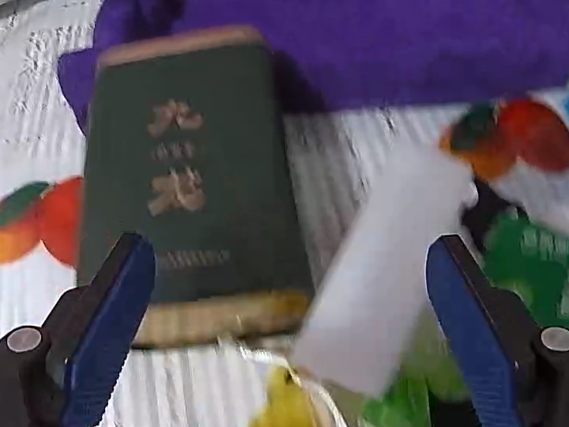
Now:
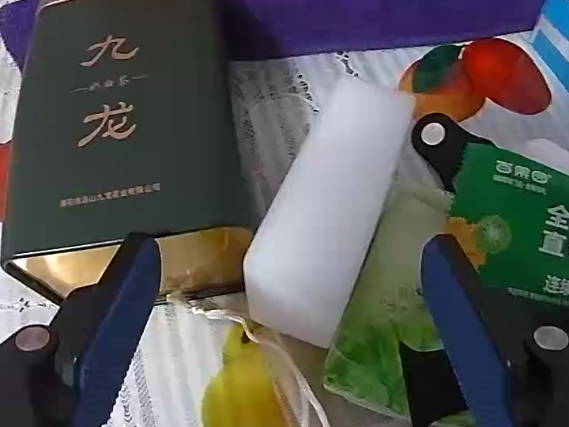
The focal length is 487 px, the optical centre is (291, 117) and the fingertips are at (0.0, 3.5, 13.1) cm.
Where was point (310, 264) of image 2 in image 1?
[353, 318]
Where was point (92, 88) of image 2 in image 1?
[159, 153]
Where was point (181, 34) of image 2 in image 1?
[242, 104]
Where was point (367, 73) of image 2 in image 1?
[408, 131]
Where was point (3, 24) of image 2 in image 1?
[62, 73]
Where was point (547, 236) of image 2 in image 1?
[564, 298]
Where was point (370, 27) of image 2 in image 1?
[413, 87]
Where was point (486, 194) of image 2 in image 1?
[513, 259]
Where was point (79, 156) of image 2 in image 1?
[148, 219]
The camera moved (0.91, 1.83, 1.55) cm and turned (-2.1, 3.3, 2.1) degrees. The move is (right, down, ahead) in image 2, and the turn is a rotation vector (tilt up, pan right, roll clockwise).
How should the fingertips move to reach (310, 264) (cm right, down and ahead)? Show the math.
Same point in image 1: (353, 318)
Lens distortion: too large to triangulate
Estimated depth ~ 11.7 cm
Right of the camera = (x - centre x) * depth / focal length = (310 - 291) * 11.7 / 487 = 0.5 cm
Down from the camera = (y - centre y) * depth / focal length = (264 - 117) * 11.7 / 487 = 3.5 cm
Offset = (right, down, depth) - fingertips = (0.5, 3.5, 11.7) - (0.0, 3.5, 13.1) = (0.5, 0.0, -1.4) cm
Between the fingers? yes
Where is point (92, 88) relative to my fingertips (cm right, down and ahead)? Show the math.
Same point in image 1: (159, 153)
Lens distortion: large, but it mostly cancels out here
Corrected for the turn = (159, 153) rotated by (2.1, -3.3, -2.1) degrees = (130, 141)
Parallax in y = 141 - 88 = 53 px
Pixels from centre = 141 - 117 = 24 px
Depth = (focal length * move down - pixels from centre * move ahead) / parallax = (487 * 1.83 - 24 * 1.55) / 53 = (891.21 - 37.2) / 53 = 854.01 / 53 = 16.1 cm
Right of the camera ~ -7.0 cm
Down from the camera ~ -1.0 cm
Offset = (right, down, depth) - fingertips = (-7.0, -1.0, 16.1) - (0.0, 3.5, 13.1) = (-7.0, -4.5, 3.0) cm
Between the fingers? no
